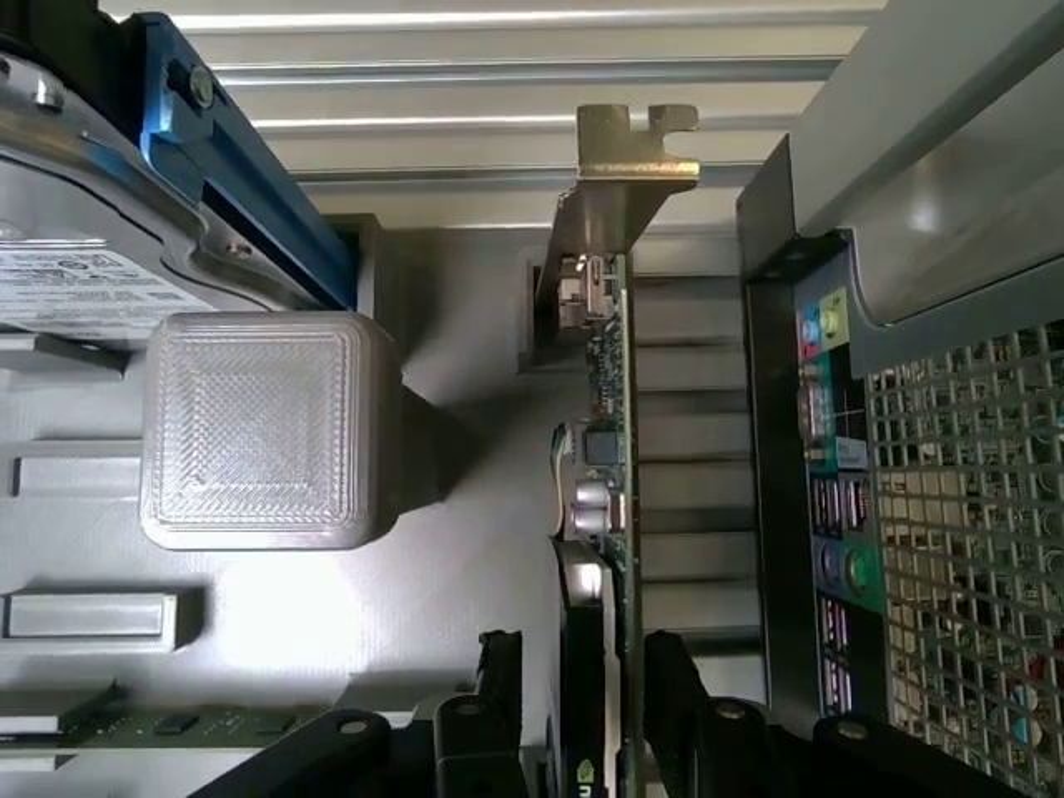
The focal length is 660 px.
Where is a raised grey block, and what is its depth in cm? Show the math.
Location: (258, 433)
Opposite edges: (272, 313), (272, 549)
Apparent size = 549 − 313 = 236 px
Physical size ≈ 2.8 cm
Depth = focal length × physical size / apparent size = 660 × 2.8 / 236 = 7.8 cm
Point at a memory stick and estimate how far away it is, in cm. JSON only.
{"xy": [152, 727], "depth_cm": 19.1}
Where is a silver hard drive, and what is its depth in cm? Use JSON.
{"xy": [92, 281], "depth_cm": 13.9}
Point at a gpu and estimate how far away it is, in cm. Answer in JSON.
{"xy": [600, 482], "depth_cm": 14.4}
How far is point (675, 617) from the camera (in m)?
0.215
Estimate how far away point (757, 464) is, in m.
0.209
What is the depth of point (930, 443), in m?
0.142
